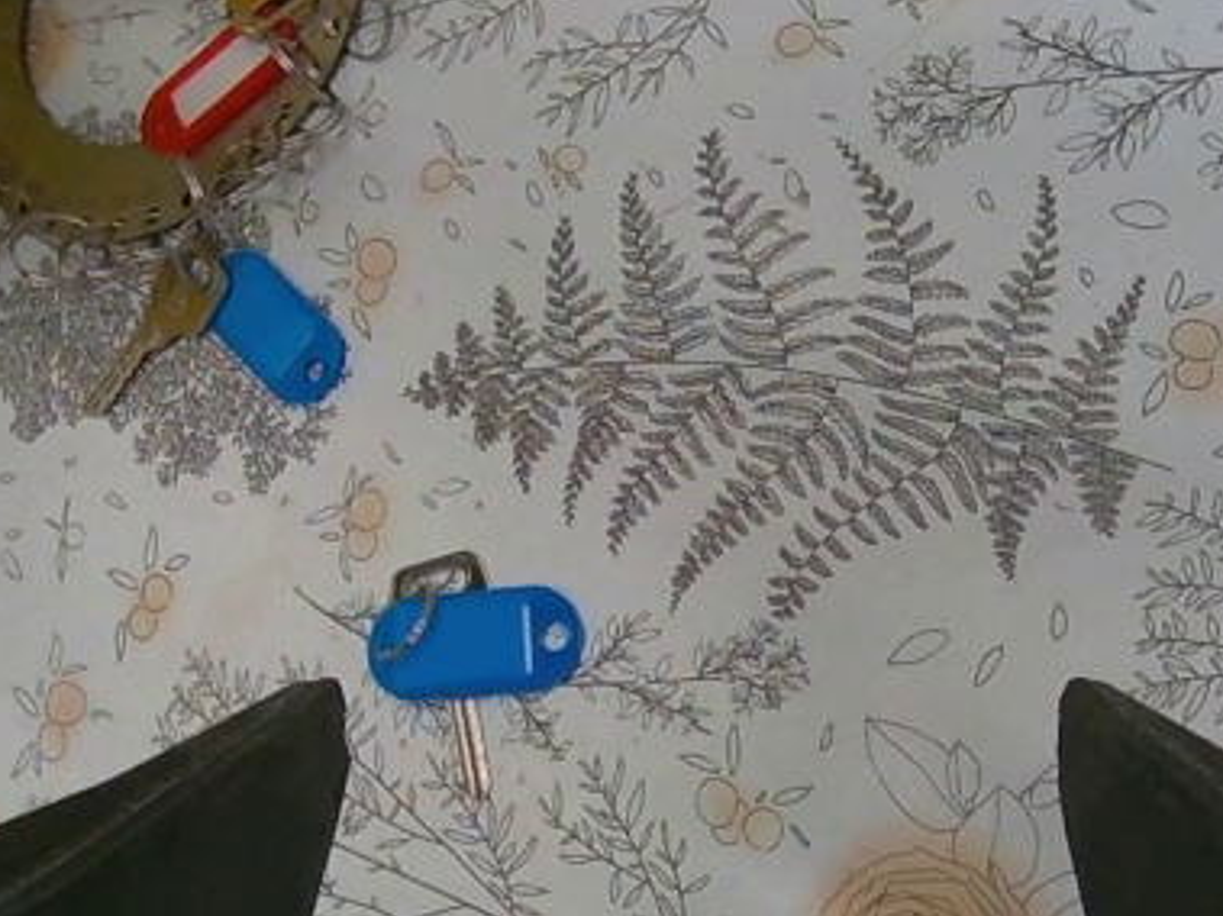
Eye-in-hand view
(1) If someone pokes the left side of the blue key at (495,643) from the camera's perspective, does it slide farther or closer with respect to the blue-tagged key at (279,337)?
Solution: Farther.
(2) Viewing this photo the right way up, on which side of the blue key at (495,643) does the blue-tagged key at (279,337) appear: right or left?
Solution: Left.
